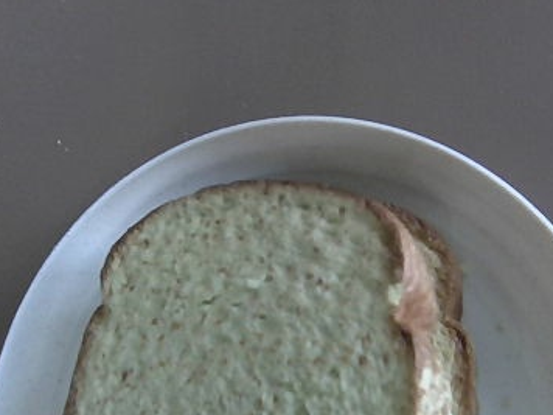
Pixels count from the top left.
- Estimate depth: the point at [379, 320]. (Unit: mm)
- 166 millimetres.
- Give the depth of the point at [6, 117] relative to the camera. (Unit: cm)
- 30.1 centimetres.
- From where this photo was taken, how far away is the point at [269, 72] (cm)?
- 26.4 centimetres.
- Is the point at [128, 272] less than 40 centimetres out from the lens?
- Yes.
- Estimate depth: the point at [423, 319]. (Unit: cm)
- 17.3 centimetres.
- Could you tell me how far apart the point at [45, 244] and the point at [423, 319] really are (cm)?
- 16.4 centimetres.
